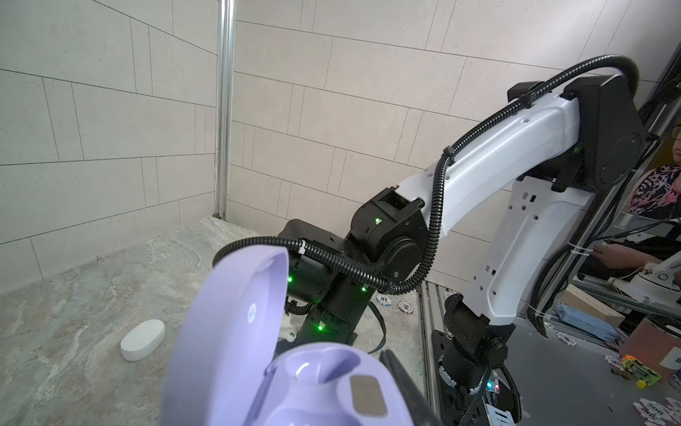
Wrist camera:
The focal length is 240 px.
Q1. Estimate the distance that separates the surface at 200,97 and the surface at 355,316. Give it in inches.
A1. 28.4

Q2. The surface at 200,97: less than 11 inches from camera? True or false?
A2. false

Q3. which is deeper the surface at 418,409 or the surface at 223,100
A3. surface at 223,100

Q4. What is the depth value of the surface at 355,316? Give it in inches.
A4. 10.4

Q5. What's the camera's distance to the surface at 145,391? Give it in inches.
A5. 12.6

